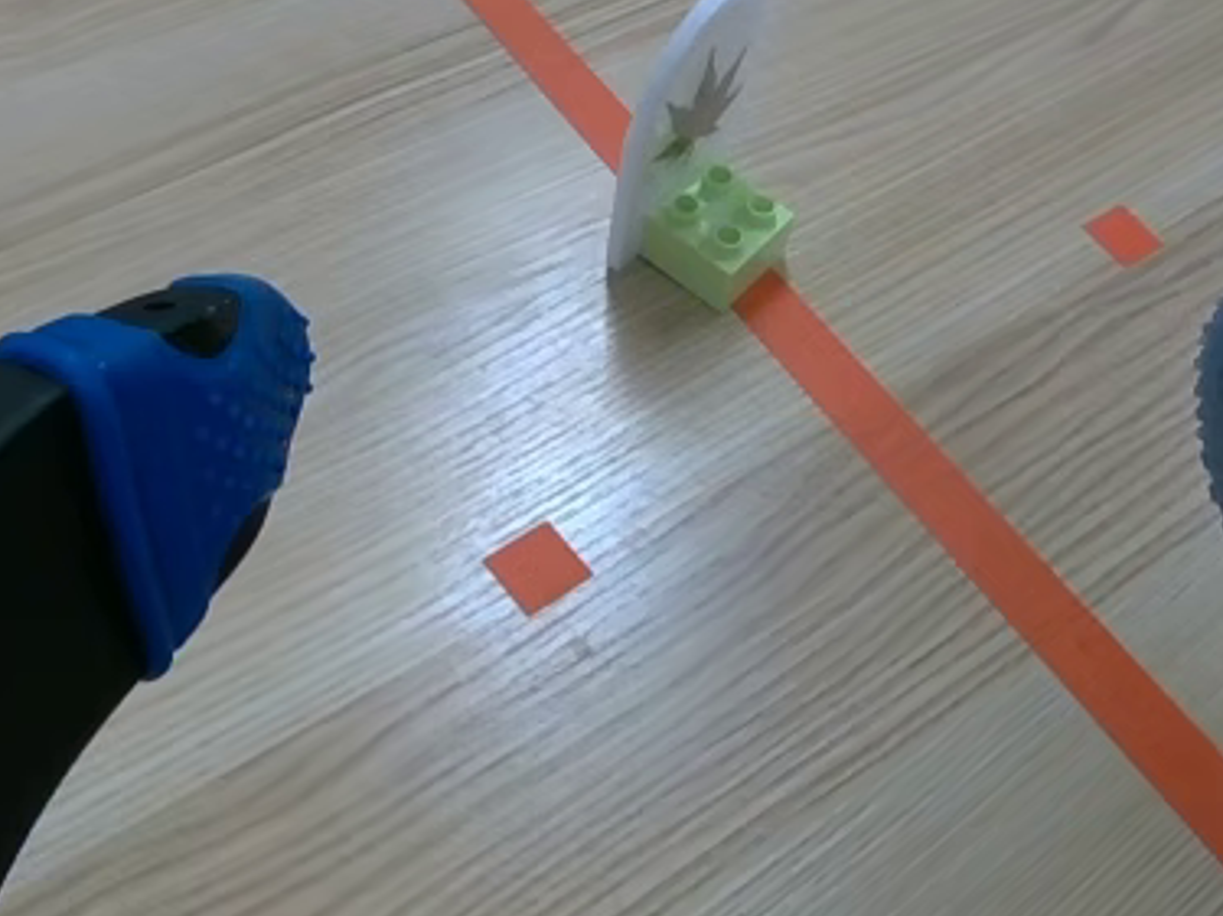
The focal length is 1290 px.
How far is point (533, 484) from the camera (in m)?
0.338
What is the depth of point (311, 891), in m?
0.276
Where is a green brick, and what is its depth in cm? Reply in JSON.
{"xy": [719, 236], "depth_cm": 36.6}
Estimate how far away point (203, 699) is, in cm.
29.9
